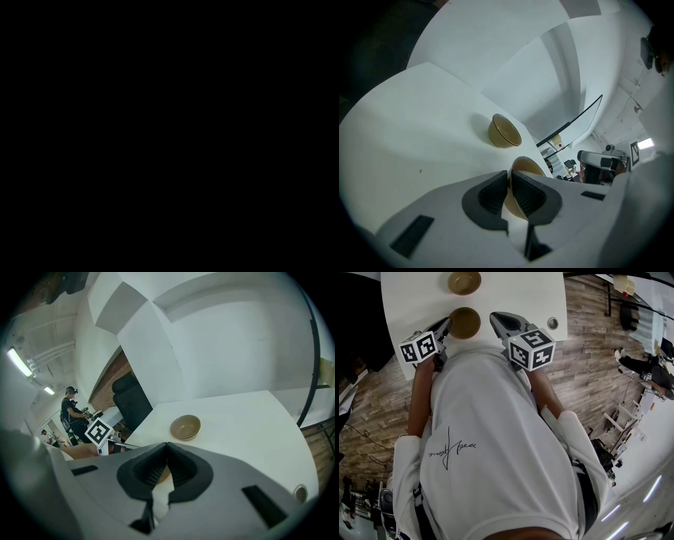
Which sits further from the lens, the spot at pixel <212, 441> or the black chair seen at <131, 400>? black chair seen at <131, 400>
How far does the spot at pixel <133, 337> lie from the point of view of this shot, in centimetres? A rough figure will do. 44
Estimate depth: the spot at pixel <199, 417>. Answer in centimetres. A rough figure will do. 36
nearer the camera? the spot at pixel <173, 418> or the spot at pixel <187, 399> spot at pixel <173, 418>
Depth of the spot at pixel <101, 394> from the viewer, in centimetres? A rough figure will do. 176
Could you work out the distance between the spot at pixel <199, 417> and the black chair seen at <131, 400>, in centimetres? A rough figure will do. 79
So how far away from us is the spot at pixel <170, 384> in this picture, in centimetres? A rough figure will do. 54
